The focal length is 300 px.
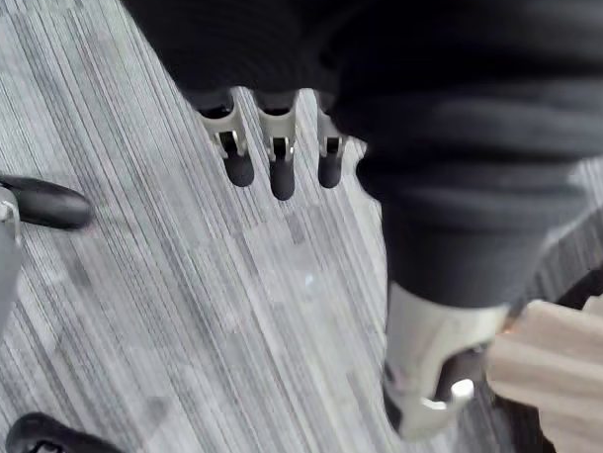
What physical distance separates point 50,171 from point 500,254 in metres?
0.621

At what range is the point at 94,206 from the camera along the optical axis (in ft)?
1.663

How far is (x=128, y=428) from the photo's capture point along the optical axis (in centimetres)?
51.1

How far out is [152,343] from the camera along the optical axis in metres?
0.528

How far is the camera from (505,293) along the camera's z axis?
5.9cm

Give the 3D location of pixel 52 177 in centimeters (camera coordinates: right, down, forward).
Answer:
(-39.2, -7.7, 49.1)

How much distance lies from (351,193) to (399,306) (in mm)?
614

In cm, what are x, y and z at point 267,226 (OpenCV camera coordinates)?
(-6.7, 0.1, 59.3)

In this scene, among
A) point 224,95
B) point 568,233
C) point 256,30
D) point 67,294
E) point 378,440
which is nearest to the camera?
point 256,30

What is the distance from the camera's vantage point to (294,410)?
600 mm

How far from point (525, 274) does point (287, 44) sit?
0.228 feet

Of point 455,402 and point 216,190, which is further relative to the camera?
point 216,190

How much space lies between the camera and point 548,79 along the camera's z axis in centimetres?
4.4

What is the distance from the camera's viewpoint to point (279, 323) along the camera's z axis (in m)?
0.596

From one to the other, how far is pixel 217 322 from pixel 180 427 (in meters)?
0.188

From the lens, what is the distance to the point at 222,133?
0.131 meters

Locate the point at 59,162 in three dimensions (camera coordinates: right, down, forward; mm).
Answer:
(-384, -101, 495)

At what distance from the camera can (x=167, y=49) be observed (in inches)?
2.96

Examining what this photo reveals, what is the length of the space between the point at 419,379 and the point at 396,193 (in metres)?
0.045

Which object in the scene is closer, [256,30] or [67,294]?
[256,30]

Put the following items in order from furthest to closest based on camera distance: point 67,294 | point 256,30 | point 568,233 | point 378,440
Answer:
point 568,233 > point 378,440 > point 67,294 > point 256,30

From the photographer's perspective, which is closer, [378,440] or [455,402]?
[455,402]
